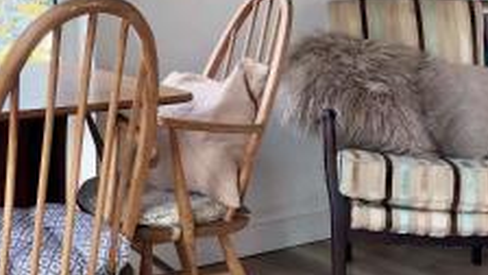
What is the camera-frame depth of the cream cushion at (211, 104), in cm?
225.0
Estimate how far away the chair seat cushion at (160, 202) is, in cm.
217.0
